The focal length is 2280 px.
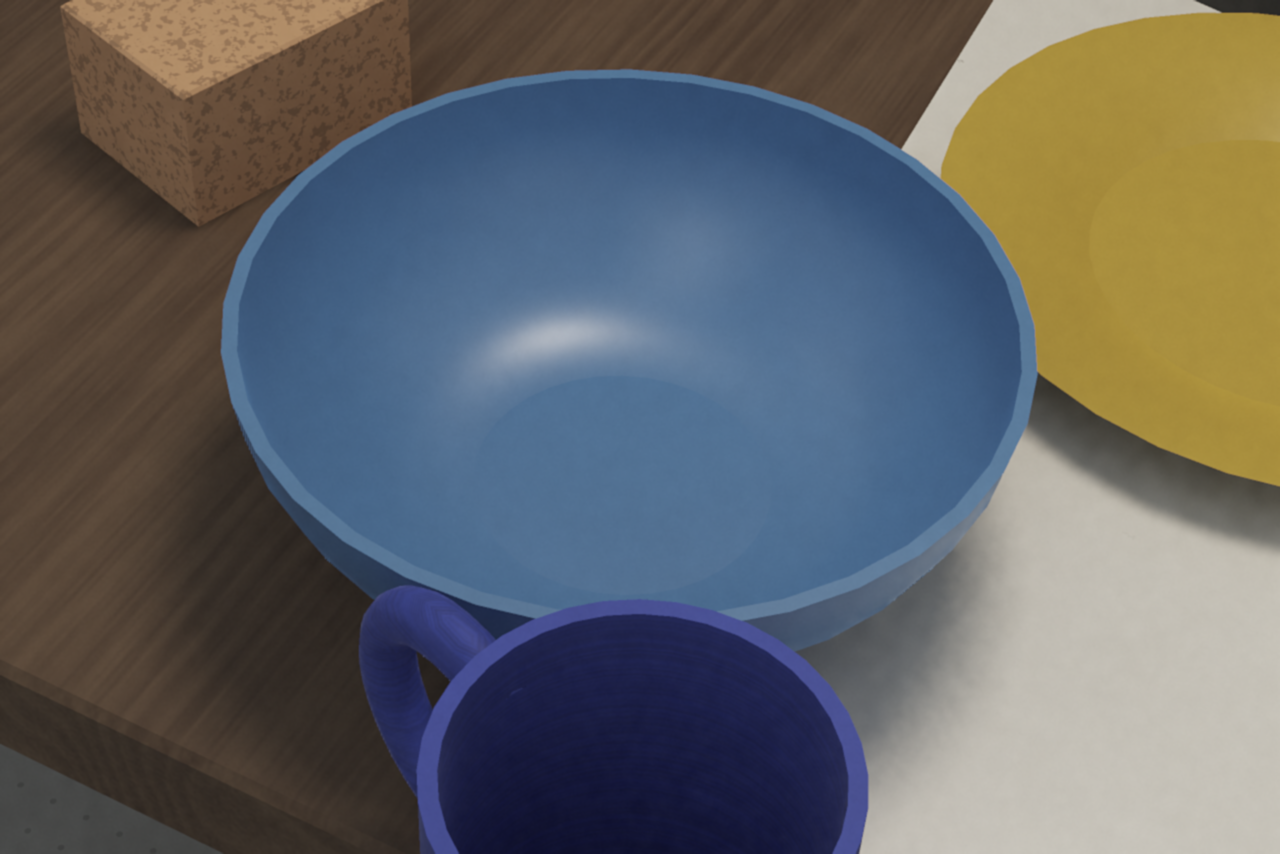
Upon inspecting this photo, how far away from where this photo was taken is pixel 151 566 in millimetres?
462

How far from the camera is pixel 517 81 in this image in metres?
0.495

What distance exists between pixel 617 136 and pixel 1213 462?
0.147 meters

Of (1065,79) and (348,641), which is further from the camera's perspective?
(1065,79)

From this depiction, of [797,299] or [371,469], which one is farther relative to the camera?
[797,299]

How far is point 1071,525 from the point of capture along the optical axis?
48.0cm

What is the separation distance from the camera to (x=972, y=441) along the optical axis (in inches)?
17.88

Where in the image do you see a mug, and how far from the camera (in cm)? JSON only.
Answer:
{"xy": [612, 732], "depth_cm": 37.8}

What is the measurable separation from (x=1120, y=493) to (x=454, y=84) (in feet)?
0.664

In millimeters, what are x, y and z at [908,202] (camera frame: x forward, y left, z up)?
(484, -57, 48)

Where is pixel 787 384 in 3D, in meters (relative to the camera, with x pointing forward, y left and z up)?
(0.497, -0.032, 0.009)

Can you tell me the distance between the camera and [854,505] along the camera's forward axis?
47.0cm

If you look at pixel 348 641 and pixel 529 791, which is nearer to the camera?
pixel 529 791

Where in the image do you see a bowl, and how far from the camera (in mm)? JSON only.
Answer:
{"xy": [629, 354], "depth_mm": 504}

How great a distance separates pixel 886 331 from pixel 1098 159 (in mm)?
100

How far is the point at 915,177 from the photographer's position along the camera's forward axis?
480mm

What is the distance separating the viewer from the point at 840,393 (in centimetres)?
49.0

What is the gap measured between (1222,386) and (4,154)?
11.51 inches

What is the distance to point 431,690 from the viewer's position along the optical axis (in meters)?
0.443
